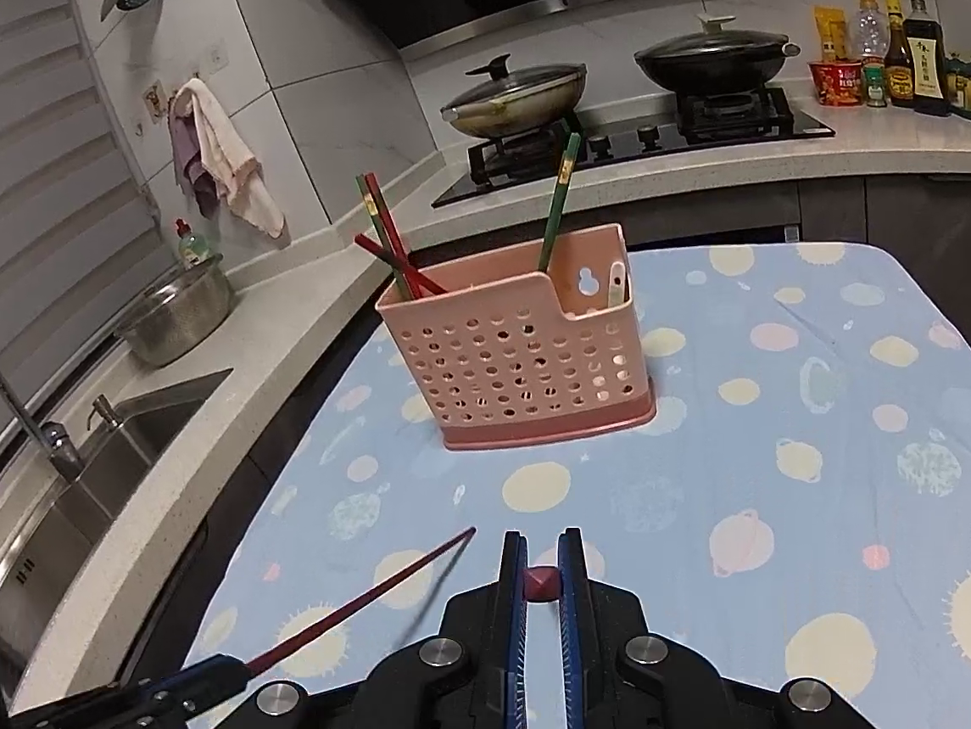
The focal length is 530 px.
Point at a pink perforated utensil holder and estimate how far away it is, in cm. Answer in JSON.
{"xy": [520, 356], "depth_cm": 38.0}
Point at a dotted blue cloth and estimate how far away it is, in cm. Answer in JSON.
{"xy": [835, 501], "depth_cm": 30.2}
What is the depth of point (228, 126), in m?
0.742
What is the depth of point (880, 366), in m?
0.377
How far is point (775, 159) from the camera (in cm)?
67.3
